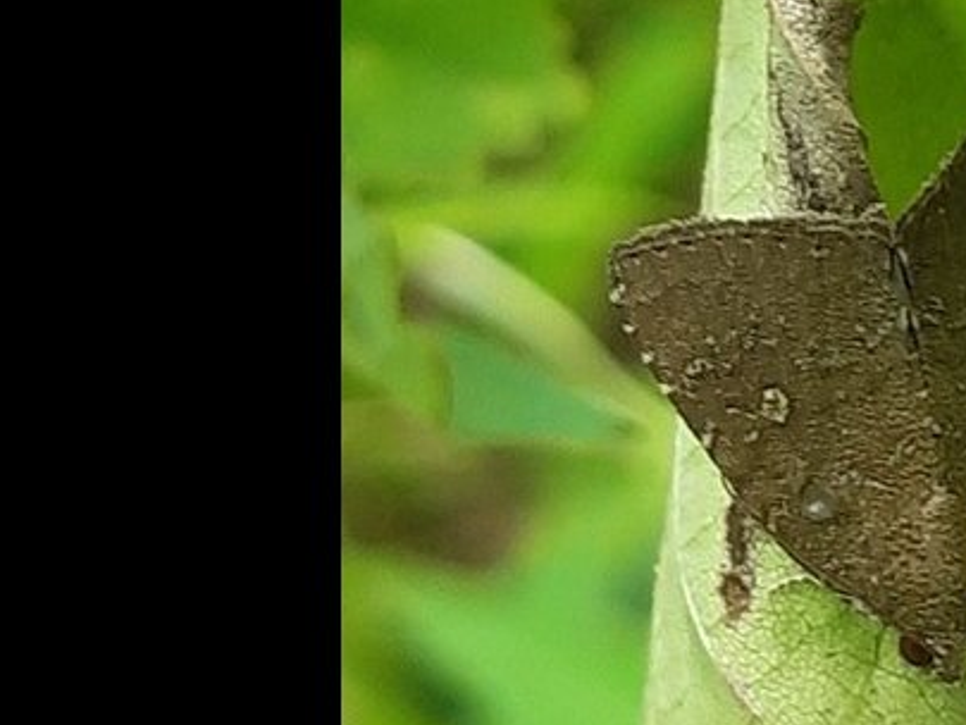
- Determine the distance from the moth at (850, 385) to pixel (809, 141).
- 0.006 m.
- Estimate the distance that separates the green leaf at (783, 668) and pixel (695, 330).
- 0.008 m.
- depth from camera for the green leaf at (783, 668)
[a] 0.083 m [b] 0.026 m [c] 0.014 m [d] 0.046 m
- a
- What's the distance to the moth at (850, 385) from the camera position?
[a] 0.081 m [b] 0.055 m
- a
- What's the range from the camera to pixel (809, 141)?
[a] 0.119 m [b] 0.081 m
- b
